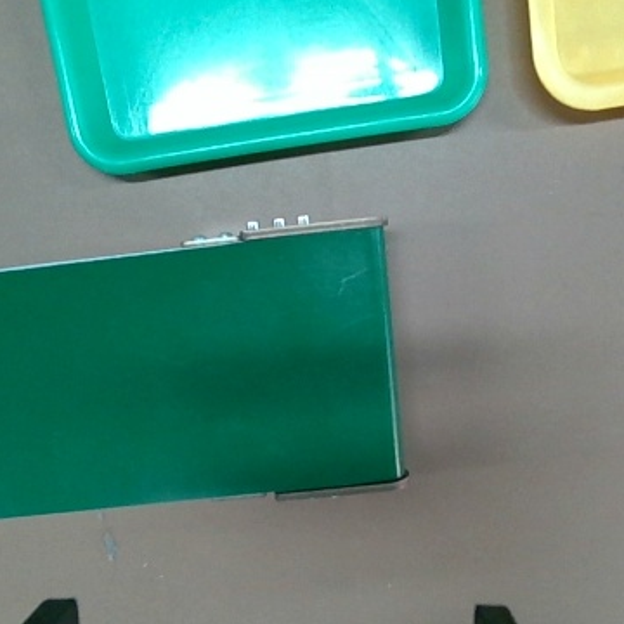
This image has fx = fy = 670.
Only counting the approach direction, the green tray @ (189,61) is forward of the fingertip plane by 28 centimetres.
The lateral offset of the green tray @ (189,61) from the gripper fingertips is 7 centimetres left.
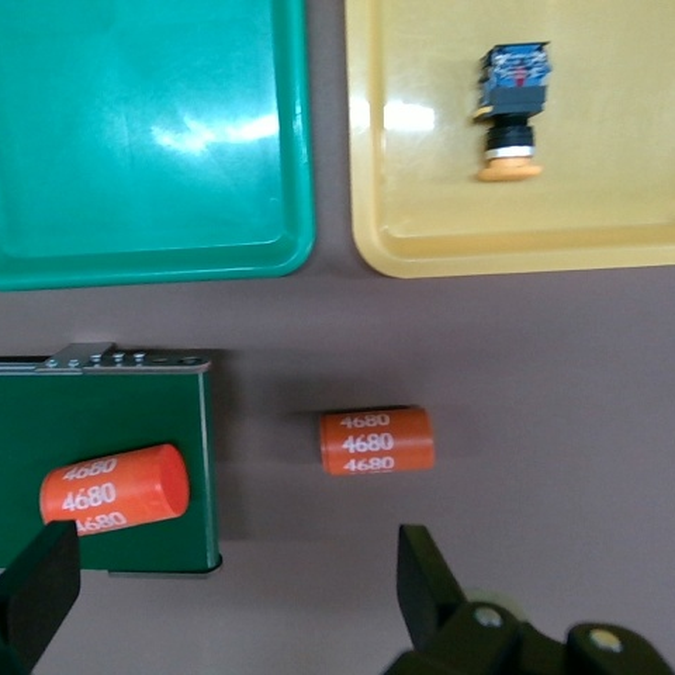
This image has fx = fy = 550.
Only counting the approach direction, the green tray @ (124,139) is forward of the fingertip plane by 24 centimetres.
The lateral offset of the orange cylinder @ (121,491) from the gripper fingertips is 9 centimetres left.
